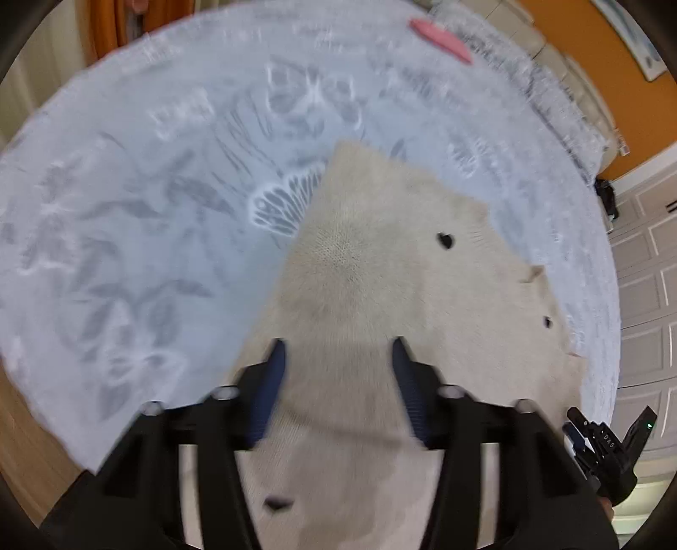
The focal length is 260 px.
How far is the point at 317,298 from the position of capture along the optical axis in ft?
0.57

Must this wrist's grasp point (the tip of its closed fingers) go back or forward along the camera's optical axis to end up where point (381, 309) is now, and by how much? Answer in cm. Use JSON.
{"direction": "forward", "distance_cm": 5.9}

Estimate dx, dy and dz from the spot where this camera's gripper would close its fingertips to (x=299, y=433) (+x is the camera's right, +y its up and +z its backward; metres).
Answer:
(-0.025, -0.068, -0.015)

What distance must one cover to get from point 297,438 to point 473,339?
175mm

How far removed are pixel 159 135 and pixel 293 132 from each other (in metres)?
0.13

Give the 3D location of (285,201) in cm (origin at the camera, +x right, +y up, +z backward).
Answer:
(-4.1, 5.8, -19.5)

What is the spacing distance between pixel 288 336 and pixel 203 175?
140 millimetres

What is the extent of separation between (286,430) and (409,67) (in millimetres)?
559

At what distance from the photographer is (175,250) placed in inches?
6.13

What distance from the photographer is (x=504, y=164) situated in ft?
1.22

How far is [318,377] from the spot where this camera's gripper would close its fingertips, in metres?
0.04

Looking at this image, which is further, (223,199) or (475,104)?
(475,104)

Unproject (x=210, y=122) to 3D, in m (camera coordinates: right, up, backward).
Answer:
(-0.117, 0.141, -0.189)

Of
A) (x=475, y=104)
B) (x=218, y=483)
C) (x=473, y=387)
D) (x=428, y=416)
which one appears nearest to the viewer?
(x=218, y=483)

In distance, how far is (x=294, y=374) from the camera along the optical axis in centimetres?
15.6

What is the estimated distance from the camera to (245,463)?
0.13 m

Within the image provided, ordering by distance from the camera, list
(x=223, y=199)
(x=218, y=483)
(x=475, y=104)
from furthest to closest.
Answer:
(x=475, y=104)
(x=223, y=199)
(x=218, y=483)

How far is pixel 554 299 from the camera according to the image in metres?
0.31

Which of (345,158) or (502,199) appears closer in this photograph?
(345,158)

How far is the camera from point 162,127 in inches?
6.71

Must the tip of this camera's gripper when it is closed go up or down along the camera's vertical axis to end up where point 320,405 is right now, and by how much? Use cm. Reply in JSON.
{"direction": "down", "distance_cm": 5.0}

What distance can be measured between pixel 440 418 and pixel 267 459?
12.8 cm

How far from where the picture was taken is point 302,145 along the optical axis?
0.708 feet

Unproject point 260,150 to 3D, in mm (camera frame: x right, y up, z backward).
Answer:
(-66, 107, -199)

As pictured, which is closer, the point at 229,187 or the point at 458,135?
the point at 229,187

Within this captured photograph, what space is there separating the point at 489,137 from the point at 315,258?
44.2 cm

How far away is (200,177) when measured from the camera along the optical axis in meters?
0.17
